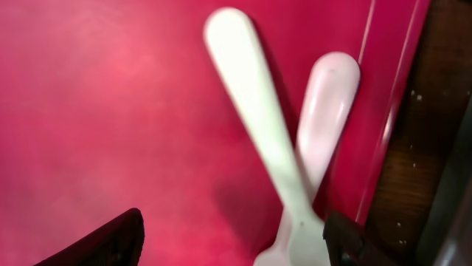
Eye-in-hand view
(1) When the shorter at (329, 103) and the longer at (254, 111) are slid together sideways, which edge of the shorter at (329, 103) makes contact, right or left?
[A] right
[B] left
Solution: [B] left
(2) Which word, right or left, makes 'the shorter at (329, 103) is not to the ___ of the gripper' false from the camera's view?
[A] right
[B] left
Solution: [A] right
